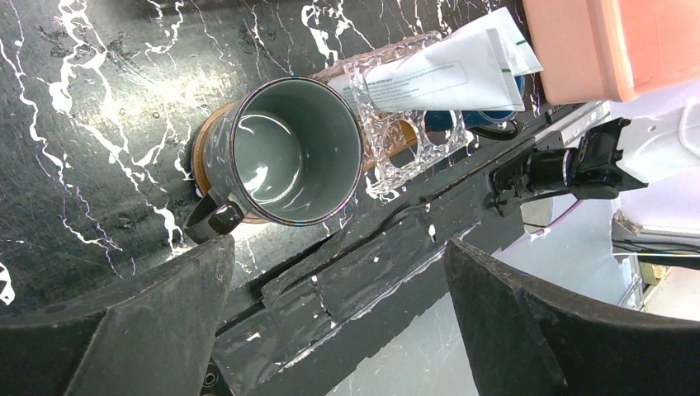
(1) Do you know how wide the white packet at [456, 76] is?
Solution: 4.2cm
